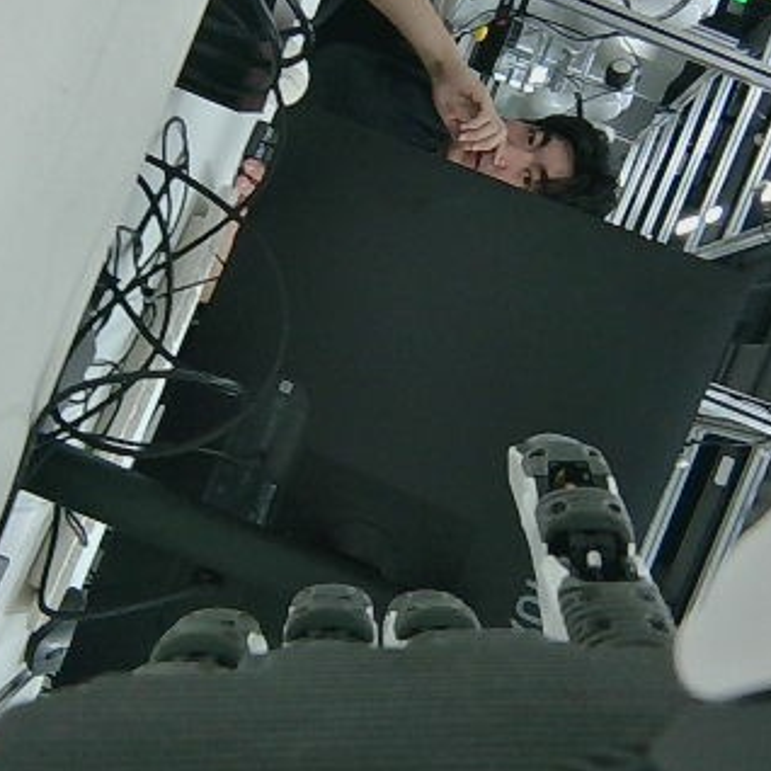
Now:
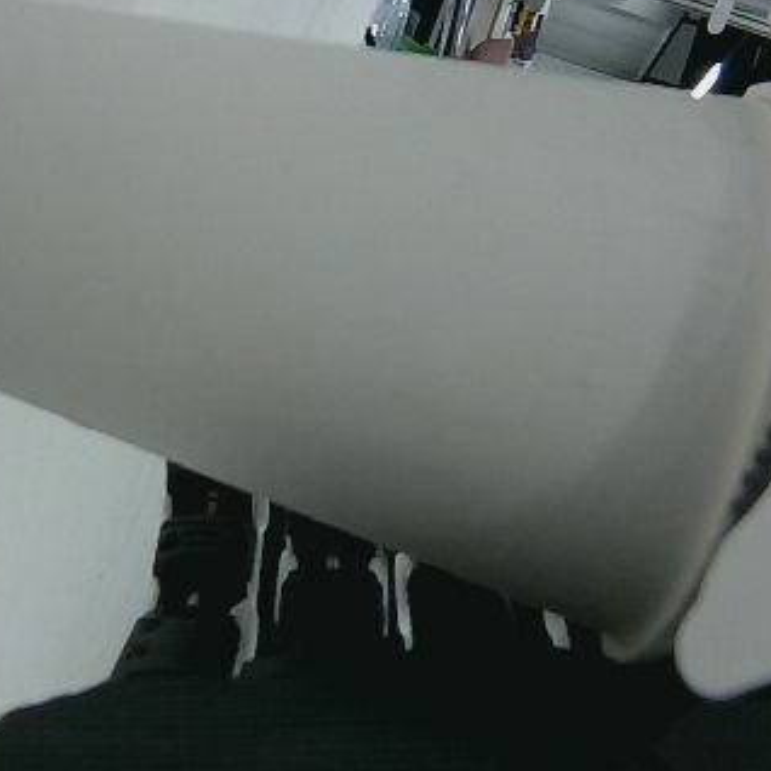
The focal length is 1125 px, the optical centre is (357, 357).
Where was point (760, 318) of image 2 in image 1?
out of view
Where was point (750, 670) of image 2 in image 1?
moved
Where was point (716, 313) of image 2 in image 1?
out of view
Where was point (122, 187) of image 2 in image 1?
out of view
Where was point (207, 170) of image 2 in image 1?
out of view
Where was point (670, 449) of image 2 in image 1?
out of view
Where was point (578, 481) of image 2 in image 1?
out of view
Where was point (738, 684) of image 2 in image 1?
on the gripper
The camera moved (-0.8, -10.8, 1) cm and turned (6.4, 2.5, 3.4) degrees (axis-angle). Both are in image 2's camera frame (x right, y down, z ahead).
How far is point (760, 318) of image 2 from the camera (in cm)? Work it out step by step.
In image 1: out of view, so can't triangulate
Depth by eye ≈ 9.9 cm
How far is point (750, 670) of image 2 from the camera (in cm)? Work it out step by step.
In image 1: it moved, so can't triangulate
Depth by eye ≈ 7.6 cm
